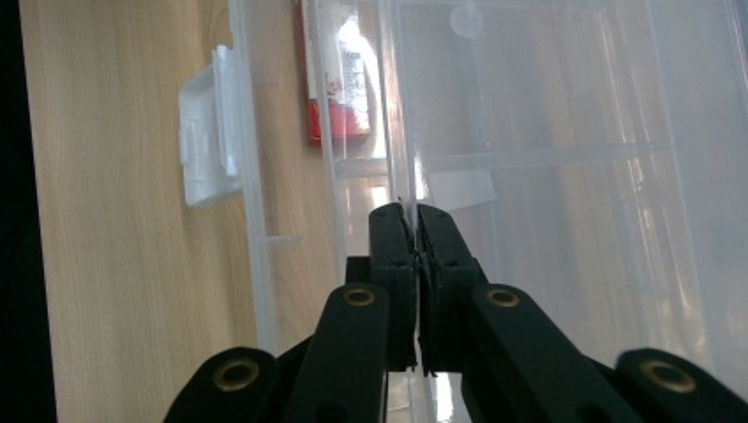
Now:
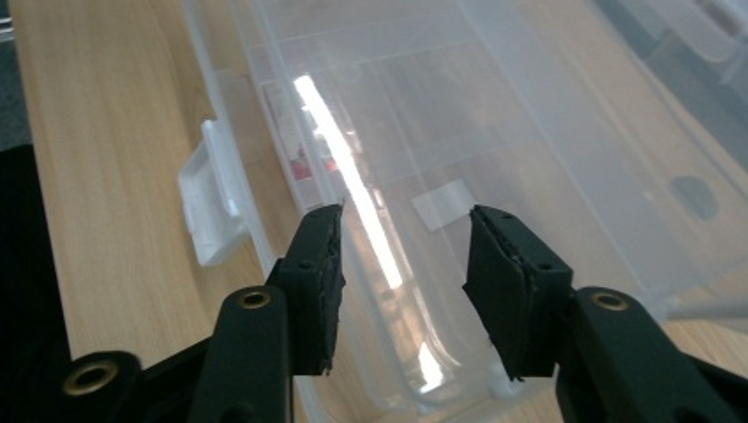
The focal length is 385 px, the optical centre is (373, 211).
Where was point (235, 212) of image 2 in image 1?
[232, 171]
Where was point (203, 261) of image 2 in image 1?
[191, 202]
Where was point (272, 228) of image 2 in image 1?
[274, 167]
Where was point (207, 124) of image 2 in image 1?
[220, 50]
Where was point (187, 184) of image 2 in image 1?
[188, 104]
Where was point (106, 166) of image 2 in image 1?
[102, 45]
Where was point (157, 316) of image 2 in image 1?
[137, 232]
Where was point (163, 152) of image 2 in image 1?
[169, 45]
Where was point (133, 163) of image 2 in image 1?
[133, 49]
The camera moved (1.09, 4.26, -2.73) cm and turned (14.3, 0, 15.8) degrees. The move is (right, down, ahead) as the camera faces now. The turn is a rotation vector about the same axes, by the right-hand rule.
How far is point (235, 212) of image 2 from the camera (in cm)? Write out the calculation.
Same point in image 1: (232, 171)
Lens distortion: small
Without the rotation = (232, 171) rotated by (-14.3, 0, -15.8) degrees = (237, 307)
Shift in y = 307 − 212 = 95 px
Pixels from centre = 307 − 211 = 96 px
Depth = (focal length × move down − pixels from centre × move ahead) / shift = (385 × 4.26 − 96 × (-2.73)) / 95 = (1640.1 − (-262.08)) / 95 = 1902.18 / 95 = 20.0 cm
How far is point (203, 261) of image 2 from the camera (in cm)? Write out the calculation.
Same point in image 1: (191, 202)
Lens distortion: small
Without the rotation = (191, 202) rotated by (-14.3, 0, -15.8) degrees = (201, 351)
Shift in y = 351 − 261 = 90 px
Pixels from centre = 351 − 211 = 140 px
Depth = (focal length × move down − pixels from centre × move ahead) / shift = (385 × 4.26 − 140 × (-2.73)) / 90 = (1640.1 − (-382.2)) / 90 = 2022.3 / 90 = 22.5 cm
